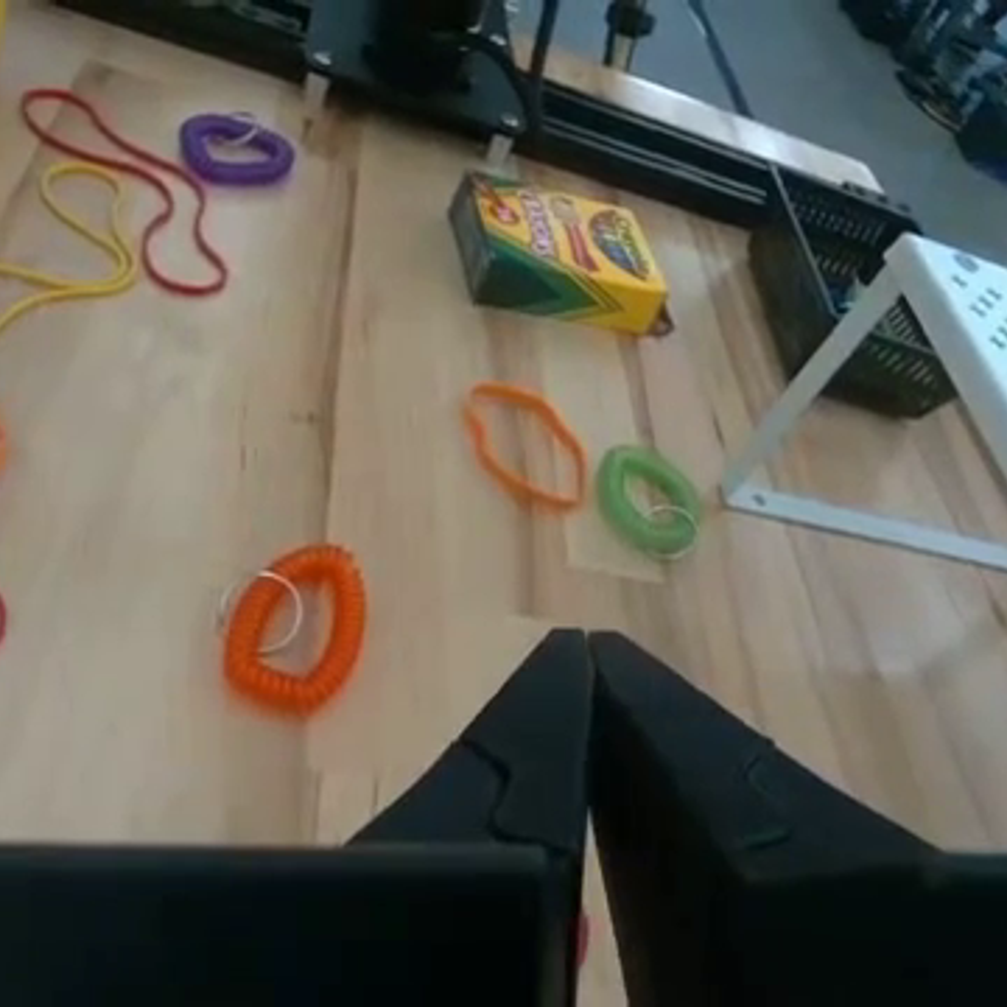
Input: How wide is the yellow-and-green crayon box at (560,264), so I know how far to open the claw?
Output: 10.3cm.
